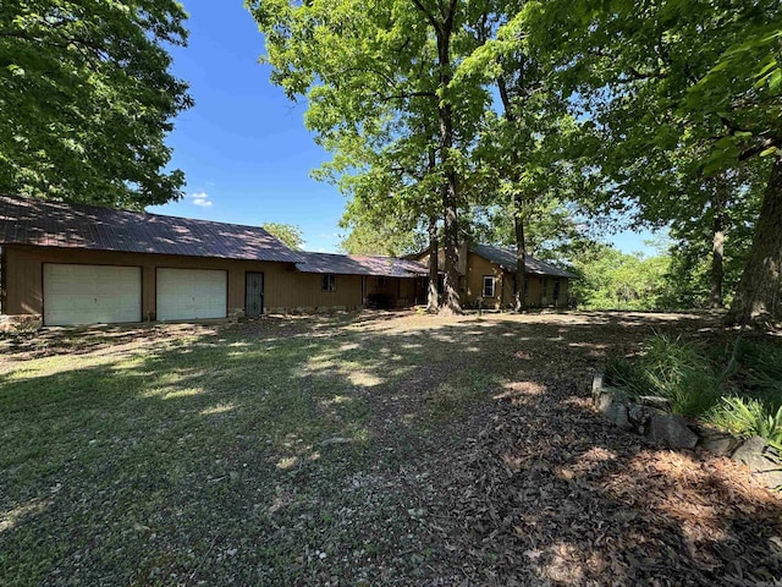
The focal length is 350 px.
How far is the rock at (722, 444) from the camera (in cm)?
296.5
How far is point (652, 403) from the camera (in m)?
3.492
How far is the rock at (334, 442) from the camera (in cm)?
369.5
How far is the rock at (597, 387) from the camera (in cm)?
409.0
